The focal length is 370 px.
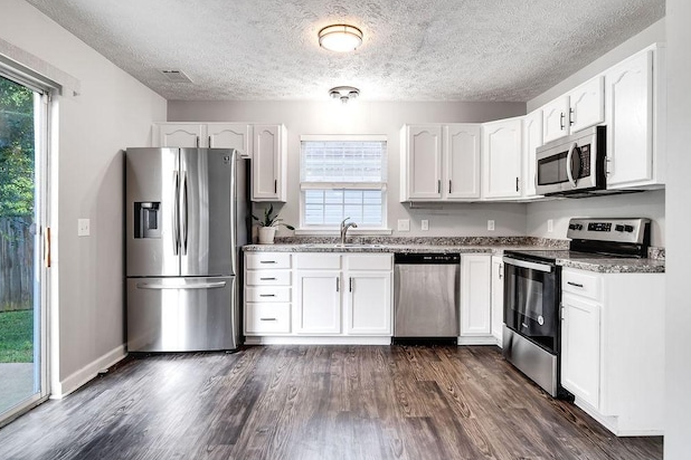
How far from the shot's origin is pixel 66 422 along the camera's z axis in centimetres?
215

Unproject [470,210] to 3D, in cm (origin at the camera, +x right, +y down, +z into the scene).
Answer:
(137, -22, 412)

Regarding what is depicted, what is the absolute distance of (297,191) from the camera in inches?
161

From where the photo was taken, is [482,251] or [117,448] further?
[482,251]

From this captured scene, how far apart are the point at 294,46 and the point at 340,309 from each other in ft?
7.38

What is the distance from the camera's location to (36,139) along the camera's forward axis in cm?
241

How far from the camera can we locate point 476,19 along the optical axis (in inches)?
94.5

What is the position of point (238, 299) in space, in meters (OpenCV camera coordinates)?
(-0.98, 0.64, 3.43)

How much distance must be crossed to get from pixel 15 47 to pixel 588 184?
3523 millimetres

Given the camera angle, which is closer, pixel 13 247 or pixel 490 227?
pixel 13 247

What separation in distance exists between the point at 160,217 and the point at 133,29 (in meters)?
1.44

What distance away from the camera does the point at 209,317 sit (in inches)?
129

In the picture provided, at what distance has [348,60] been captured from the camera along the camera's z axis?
3.03 m

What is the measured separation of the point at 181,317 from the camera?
10.7 ft

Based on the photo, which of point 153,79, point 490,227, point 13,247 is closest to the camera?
point 13,247

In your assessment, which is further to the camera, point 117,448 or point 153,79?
point 153,79

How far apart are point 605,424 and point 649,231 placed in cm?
125

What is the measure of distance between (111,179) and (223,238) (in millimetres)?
1001

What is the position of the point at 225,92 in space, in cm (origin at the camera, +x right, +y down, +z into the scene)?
(-123, -141, 381)

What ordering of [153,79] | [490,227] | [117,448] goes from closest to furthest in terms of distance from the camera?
1. [117,448]
2. [153,79]
3. [490,227]

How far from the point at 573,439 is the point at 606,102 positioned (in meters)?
2.00

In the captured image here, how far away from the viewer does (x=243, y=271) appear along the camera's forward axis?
3493 mm

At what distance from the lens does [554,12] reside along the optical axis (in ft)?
7.57
